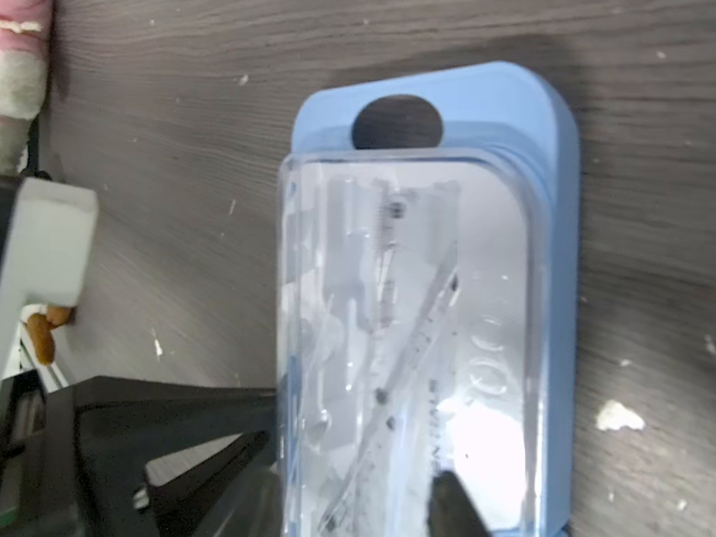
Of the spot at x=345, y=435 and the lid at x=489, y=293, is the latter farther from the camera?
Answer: no
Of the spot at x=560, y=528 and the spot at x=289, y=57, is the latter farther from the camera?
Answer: yes
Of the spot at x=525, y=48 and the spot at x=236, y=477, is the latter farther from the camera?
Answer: yes
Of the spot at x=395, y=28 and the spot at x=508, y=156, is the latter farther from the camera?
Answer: no
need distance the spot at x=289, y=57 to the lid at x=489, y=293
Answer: 0.131 m
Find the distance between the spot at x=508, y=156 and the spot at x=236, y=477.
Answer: 0.152 m
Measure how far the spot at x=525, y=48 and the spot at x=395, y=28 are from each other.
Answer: 0.049 m
